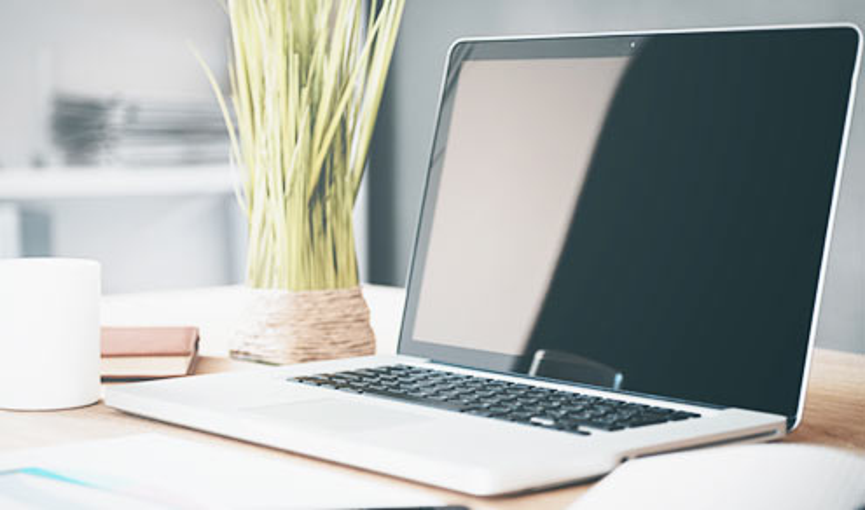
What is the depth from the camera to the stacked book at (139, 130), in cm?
254.5
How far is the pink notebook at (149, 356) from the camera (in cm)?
127.9
